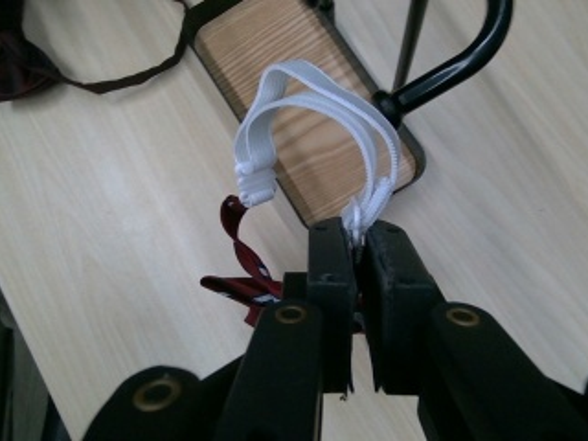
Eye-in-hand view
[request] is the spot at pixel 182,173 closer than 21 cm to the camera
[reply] no
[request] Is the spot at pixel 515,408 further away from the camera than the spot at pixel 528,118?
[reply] no
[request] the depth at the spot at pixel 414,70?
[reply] The spot at pixel 414,70 sits about 30.9 cm away.
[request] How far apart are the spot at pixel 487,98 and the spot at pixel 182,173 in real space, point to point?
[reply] The distance is about 24.5 cm.
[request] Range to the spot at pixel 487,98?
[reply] Estimated at 30.2 cm.
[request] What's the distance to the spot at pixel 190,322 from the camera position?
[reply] 30.5 cm from the camera.
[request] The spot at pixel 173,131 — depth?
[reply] Its depth is about 32.2 cm.
